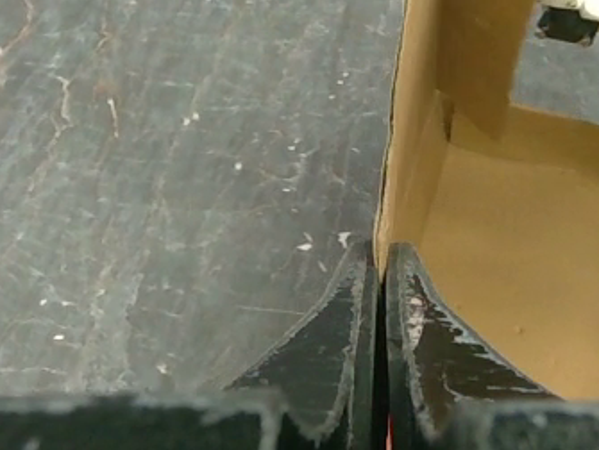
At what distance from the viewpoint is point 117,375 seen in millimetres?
436

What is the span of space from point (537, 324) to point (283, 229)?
168 millimetres

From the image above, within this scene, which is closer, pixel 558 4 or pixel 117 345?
pixel 558 4

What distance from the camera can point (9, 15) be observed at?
0.558 metres

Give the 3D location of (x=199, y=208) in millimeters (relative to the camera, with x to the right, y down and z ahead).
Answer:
(-64, -12, 470)

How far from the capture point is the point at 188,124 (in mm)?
496

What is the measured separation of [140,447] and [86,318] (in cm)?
43.8

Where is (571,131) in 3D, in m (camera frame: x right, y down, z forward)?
(0.167, -0.057, 0.410)

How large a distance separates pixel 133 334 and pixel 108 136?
0.144 meters

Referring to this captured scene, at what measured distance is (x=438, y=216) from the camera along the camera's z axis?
1.438 feet

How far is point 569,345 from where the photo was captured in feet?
1.297

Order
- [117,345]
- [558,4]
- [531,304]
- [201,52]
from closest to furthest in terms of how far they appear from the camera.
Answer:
1. [558,4]
2. [531,304]
3. [117,345]
4. [201,52]

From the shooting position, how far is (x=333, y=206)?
0.455m

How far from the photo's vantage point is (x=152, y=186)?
18.92 inches

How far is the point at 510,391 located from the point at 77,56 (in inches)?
20.31

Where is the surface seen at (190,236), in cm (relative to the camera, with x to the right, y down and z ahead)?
(-6.9, 0.6, 46.2)

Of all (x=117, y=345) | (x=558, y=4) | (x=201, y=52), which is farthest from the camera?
(x=201, y=52)

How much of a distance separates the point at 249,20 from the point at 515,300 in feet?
0.930

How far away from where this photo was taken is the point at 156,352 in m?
0.437

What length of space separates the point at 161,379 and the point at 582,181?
28.6 centimetres

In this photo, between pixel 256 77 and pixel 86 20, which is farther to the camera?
pixel 86 20

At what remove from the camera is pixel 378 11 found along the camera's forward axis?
509mm
